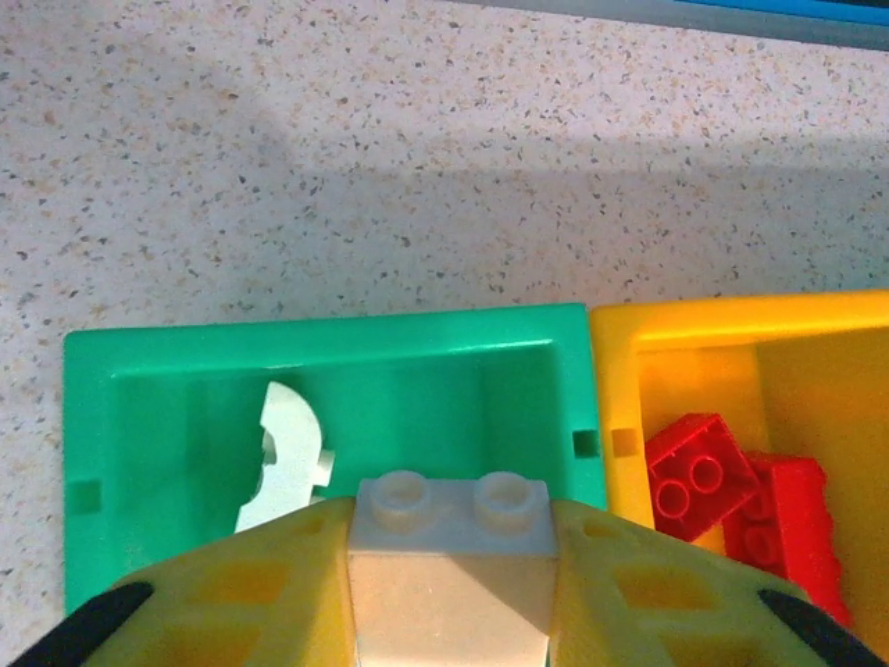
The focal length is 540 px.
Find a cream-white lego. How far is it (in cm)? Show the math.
Location: (452, 556)
Opposite edges: (349, 569), (554, 569)
Size in pixels = 554 - 349 = 205 px
True size ~ 3.1 cm
Distance from the camera = focal length * true size / size in pixels = 540 * 3.1 / 205 = 8.2 cm
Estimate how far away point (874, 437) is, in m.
0.177
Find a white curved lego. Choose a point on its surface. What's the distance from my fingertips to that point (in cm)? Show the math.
Where the fingertips would meet: at (451, 531), depth ~ 9.3 cm
White curved lego: at (285, 459), depth ~ 16.0 cm
Ahead = object depth - fingertip depth = 16.0 - 9.3 = 6.7 cm
Right of the fingertips ~ -4.8 cm
Down from the fingertips ~ 0.3 cm
Total distance = sqrt(ahead**2 + right**2 + down**2) = sqrt(6.7**2 + (-4.8)**2 + 0.3**2) = 8.2 cm
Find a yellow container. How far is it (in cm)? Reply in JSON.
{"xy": [695, 327], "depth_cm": 13.4}
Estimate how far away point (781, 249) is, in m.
0.239
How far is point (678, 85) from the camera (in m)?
0.241
